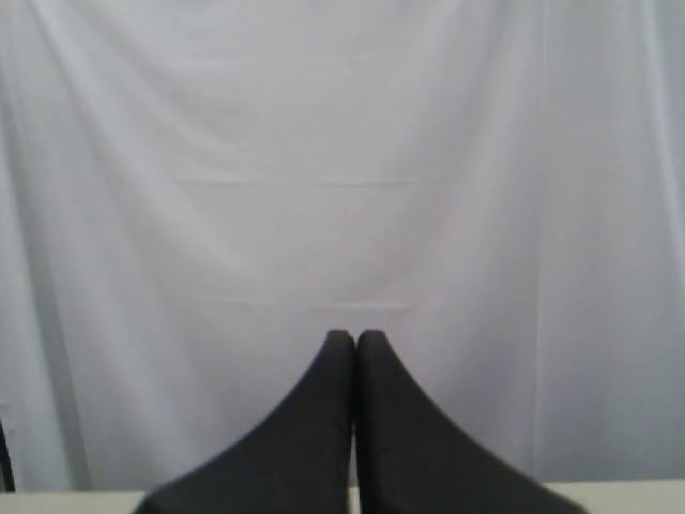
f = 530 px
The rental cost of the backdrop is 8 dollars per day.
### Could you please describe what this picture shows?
The picture shows two dark, tapered gripper fingers at the bottom of the view, with a pale surface and a large hanging white cloth behind them.

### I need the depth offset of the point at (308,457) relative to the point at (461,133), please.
-29 inches

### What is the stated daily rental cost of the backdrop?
The stated rental cost is 8 dollars per day.

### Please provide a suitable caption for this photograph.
Dark gripper fingers are positioned before a plain white cloth backdrop.

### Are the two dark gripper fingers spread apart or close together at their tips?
The tips of the gripper fingers are close together.

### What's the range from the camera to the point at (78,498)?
31 inches

